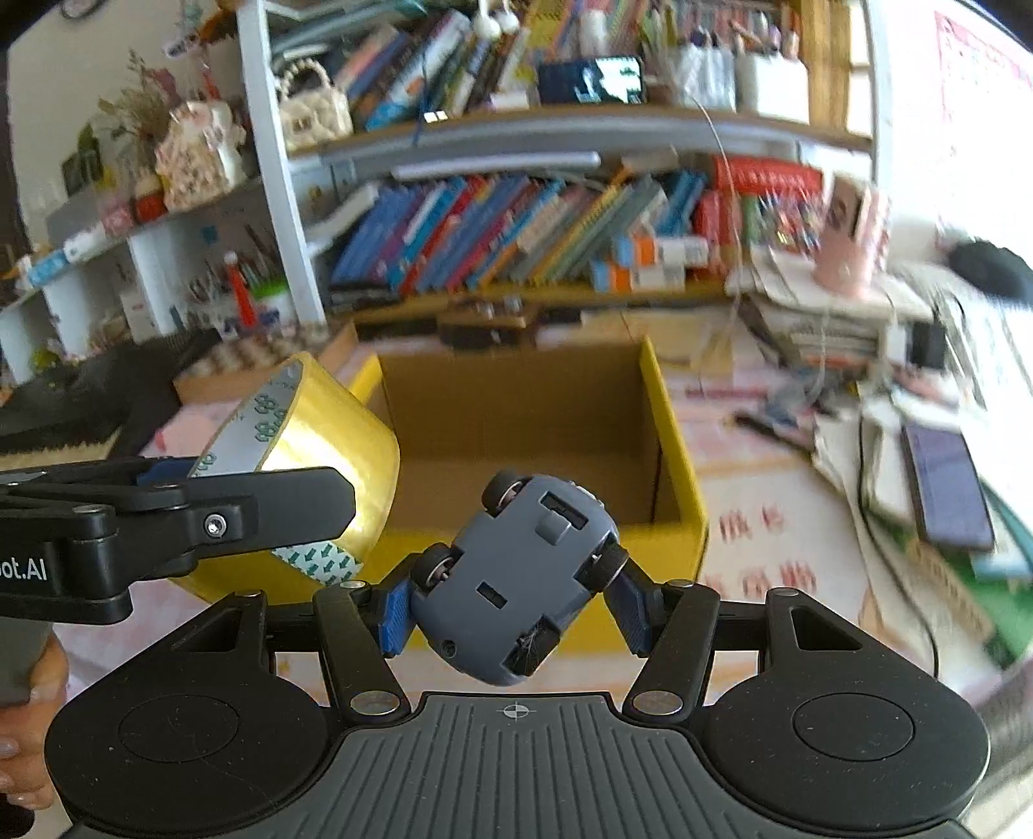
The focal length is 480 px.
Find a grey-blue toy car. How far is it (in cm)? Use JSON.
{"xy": [496, 598], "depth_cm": 11.1}
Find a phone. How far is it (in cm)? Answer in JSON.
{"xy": [586, 80], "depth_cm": 51.5}
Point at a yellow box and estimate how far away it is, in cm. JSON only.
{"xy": [586, 415], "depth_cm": 41.6}
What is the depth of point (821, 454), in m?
0.39
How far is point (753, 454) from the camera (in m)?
0.42
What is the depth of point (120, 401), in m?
0.61
